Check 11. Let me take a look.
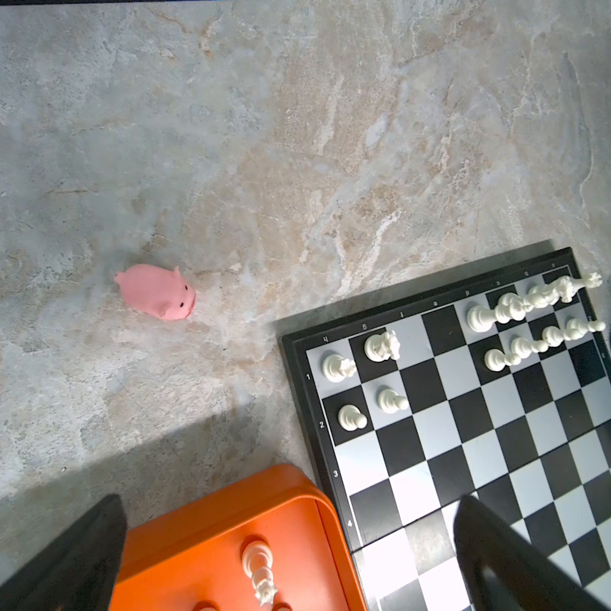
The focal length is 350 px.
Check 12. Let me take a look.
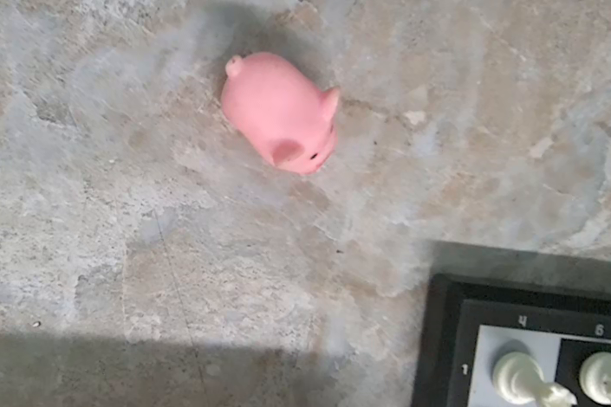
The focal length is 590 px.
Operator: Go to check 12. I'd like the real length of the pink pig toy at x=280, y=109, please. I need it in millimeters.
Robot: About 44mm.
